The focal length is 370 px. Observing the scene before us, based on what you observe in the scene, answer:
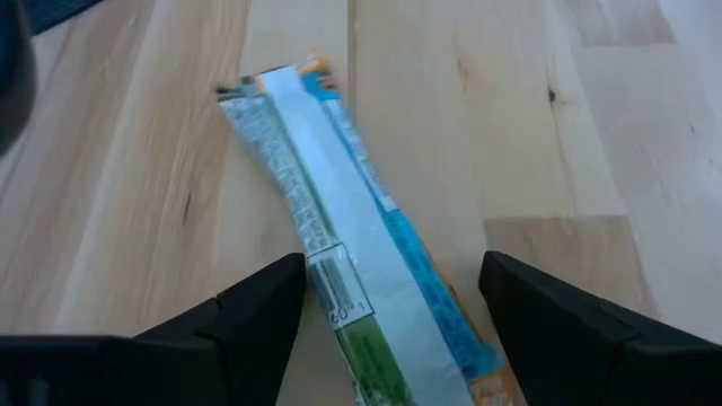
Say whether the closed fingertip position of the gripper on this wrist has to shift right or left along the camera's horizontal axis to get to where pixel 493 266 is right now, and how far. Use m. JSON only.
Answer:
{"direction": "right", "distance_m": 0.025}

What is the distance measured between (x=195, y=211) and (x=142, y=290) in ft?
0.092

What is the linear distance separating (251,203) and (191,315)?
2.20 inches

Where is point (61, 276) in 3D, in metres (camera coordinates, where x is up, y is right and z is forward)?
(-0.021, -0.093, 0.111)

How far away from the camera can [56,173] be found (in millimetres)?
126

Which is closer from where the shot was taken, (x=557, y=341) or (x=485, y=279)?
(x=557, y=341)

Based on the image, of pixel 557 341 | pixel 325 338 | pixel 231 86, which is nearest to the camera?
pixel 557 341

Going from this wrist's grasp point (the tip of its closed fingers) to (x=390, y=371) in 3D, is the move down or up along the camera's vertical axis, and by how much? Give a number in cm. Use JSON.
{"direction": "down", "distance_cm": 2.0}

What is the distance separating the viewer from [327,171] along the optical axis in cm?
10.3

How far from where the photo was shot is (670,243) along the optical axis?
0.359ft

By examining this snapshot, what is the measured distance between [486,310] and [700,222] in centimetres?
7.4

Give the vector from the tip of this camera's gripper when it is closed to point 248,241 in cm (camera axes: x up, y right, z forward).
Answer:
(0.8, -4.6, 0.4)

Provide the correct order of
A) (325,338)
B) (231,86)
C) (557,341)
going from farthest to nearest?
(231,86)
(325,338)
(557,341)

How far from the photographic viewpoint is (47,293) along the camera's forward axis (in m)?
0.109

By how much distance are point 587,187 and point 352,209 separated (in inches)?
3.07

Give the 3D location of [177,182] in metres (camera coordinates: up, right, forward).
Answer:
(0.008, -0.063, 0.123)

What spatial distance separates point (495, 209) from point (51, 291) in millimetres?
139

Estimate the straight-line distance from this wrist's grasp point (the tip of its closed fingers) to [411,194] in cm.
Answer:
2.5

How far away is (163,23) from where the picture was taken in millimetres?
154

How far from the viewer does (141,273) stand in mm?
111

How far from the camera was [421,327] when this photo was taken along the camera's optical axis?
8.8 centimetres

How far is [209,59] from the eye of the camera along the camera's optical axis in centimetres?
14.5

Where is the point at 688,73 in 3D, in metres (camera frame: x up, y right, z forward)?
(0.049, 0.121, 0.134)

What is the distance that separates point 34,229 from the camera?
0.118 m

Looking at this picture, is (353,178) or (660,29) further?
(660,29)

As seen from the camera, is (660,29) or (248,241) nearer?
(248,241)

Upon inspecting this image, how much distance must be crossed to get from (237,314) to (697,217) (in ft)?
0.446
